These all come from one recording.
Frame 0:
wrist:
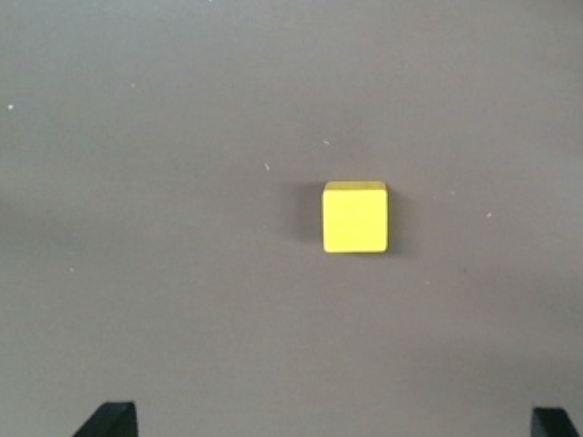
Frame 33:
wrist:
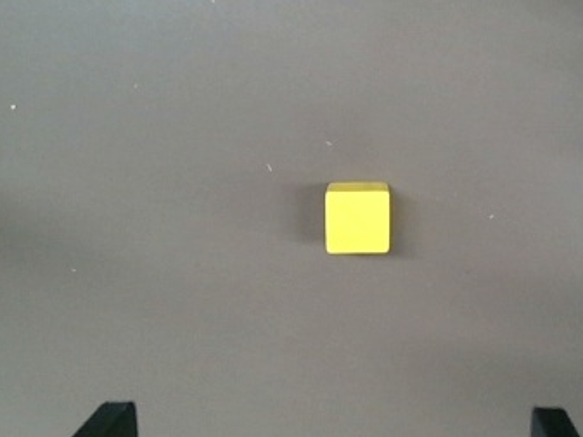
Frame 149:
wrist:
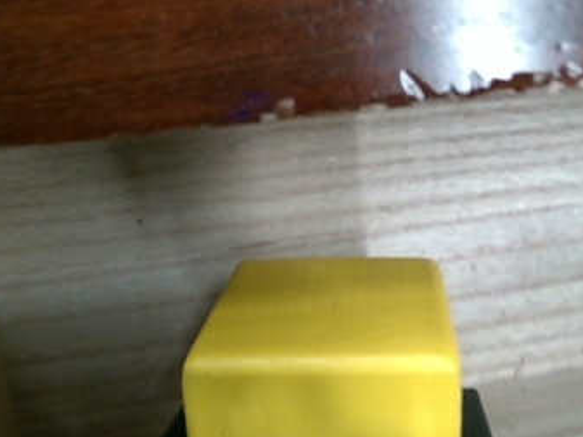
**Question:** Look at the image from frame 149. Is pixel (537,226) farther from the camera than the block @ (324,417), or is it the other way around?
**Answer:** Pixel (537,226), by depth.

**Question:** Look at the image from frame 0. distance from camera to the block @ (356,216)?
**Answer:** About 52 centimeters from the camera.

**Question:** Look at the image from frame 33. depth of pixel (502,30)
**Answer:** Somewhere near 52 centimeters.

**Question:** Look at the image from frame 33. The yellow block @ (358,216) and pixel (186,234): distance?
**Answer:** About 16 centimeters.

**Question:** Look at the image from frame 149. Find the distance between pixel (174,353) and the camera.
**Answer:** Its depth is about 20 centimeters.

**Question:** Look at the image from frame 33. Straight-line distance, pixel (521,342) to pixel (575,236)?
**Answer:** Estimated: 11 centimeters.

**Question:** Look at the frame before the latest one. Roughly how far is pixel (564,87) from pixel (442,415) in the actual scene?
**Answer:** Around 31 centimeters.

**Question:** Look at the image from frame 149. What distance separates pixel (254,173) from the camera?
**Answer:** 19 centimeters or so.

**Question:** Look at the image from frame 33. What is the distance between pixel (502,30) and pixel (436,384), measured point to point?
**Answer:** That's roughly 31 centimeters.

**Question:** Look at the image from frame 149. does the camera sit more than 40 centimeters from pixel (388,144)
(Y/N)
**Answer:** N

